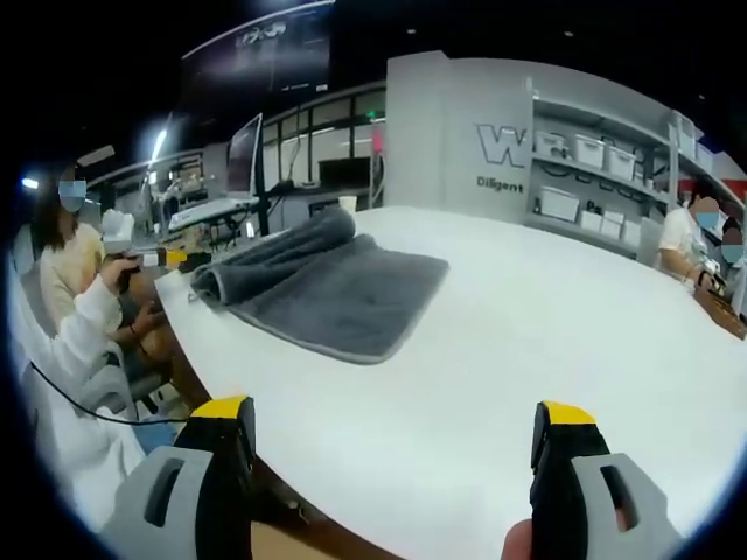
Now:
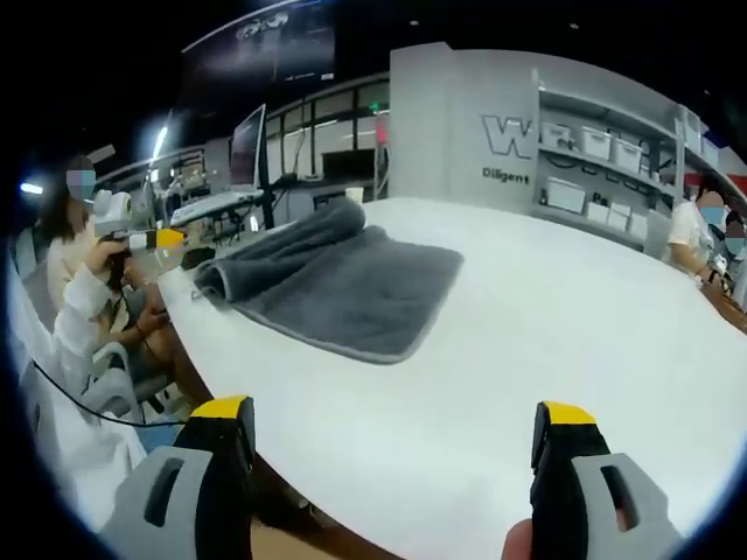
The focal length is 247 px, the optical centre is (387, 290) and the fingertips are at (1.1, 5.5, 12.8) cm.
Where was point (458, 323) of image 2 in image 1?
[438, 328]
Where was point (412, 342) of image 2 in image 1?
[393, 344]
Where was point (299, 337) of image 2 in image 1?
[289, 339]
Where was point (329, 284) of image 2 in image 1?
[318, 290]
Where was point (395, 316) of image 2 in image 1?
[378, 321]
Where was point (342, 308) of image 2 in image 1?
[328, 312]
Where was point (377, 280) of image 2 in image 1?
[364, 287]
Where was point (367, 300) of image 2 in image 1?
[352, 305]
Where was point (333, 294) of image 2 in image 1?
[320, 299]
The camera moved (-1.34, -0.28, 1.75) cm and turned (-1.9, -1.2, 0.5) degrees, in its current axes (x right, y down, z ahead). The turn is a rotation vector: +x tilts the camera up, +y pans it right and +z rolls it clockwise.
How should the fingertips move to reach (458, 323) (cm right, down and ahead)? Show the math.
Same point in image 1: (438, 328)
Lens distortion: small
With the camera's turn undone = (438, 328) rotated by (1.9, 1.2, -0.5) degrees = (443, 319)
Parallax in x = 443 - 458 = -15 px
Pixels from centre = 443 - 387 = 56 px
Depth = (focal length * move right - pixels from centre * move ahead) / parallax = (247 * (-1.34) - 56 * 1.75) / (-15) = (-330.98 - 98) / (-15) = -428.98 / (-15) = 28.6 cm
Right of the camera ≈ 8.5 cm
Down from the camera ≈ 3.9 cm
From the fingertips = (right, down, depth) - fingertips = (8.5, 3.9, 28.6) - (1.1, 5.5, 12.8) = (7.4, -1.6, 15.8) cm
Would the fingertips close on that exact spot? no
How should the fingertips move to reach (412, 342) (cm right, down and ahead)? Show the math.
Same point in image 1: (393, 344)
Lens distortion: too large to triangulate
Depth by eye ≈ 24.7 cm
Right of the camera = (x - centre x) * depth / focal length = (412 - 387) * 24.7 / 247 = 2.5 cm
Down from the camera = (y - centre y) * depth / focal length = (342 - 290) * 24.7 / 247 = 5.2 cm
From the fingertips = (right, down, depth) - fingertips = (2.5, 5.2, 24.7) - (1.1, 5.5, 12.8) = (1.4, -0.3, 11.9) cm
Would the fingertips close on that exact spot? no
